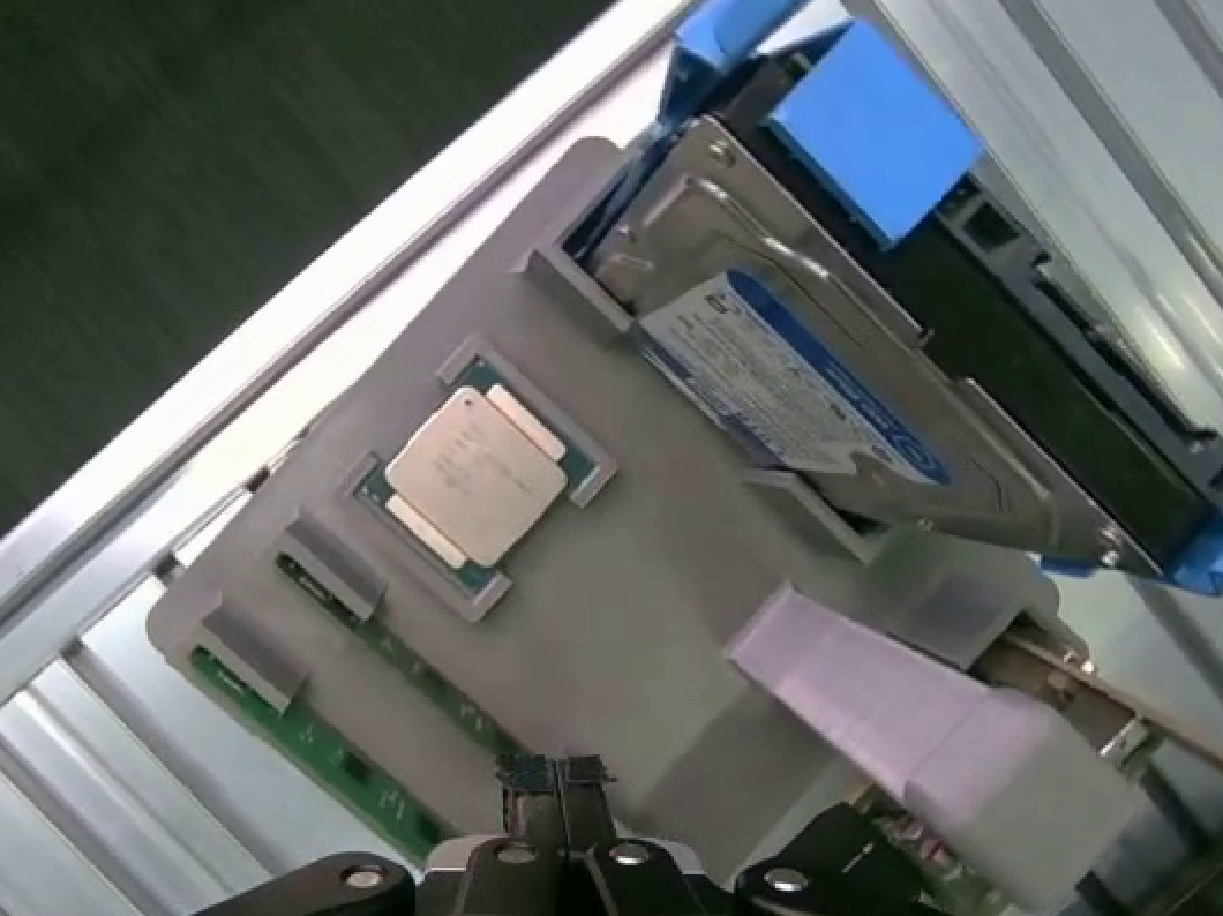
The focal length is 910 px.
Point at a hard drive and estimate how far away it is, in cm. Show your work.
Pixel: (919, 374)
Endpoints: (677, 140), (1115, 566)
Size in pixels = √((1115 − 677)² + (566 − 140)²) = 611 px
Physical size ≈ 10.0 cm
Depth = focal length × physical size / size in pixels = 910 × 10.0 / 611 = 14.9 cm
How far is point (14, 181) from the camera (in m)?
1.072
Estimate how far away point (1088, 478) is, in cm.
13.8
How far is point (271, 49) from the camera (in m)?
1.080
